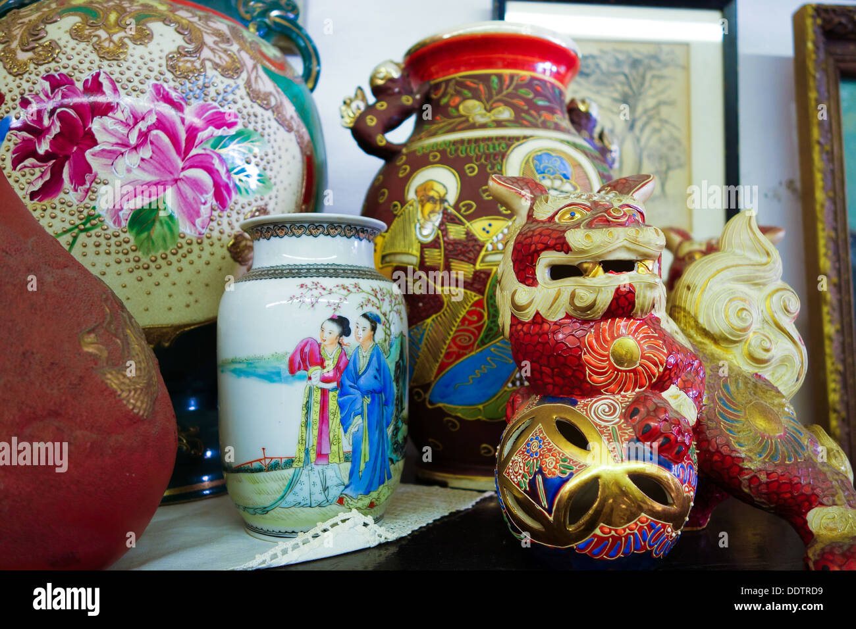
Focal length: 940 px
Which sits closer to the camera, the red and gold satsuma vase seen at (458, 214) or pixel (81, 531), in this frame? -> pixel (81, 531)
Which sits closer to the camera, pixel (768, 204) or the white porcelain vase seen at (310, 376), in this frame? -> the white porcelain vase seen at (310, 376)
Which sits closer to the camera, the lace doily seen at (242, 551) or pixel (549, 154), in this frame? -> the lace doily seen at (242, 551)
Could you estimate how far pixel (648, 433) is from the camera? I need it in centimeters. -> ~53.5 centimeters
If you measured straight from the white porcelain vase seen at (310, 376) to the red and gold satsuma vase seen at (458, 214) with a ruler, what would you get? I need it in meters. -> ~0.193 meters
